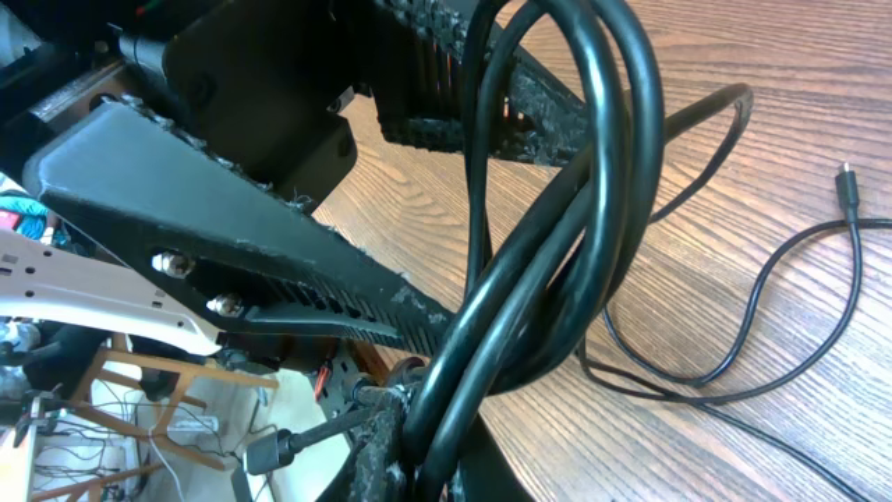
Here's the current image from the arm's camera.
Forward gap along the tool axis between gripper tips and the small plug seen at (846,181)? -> Approx. 23.3 cm.
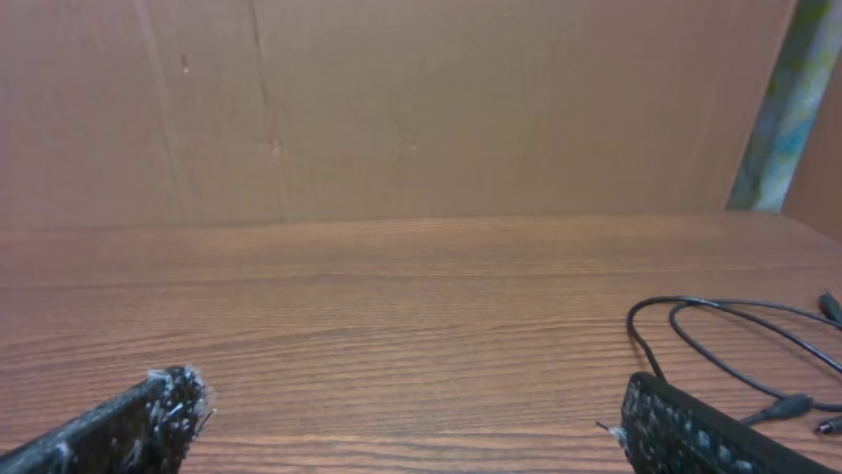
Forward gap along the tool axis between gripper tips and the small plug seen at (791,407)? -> Approx. 15.5 cm.
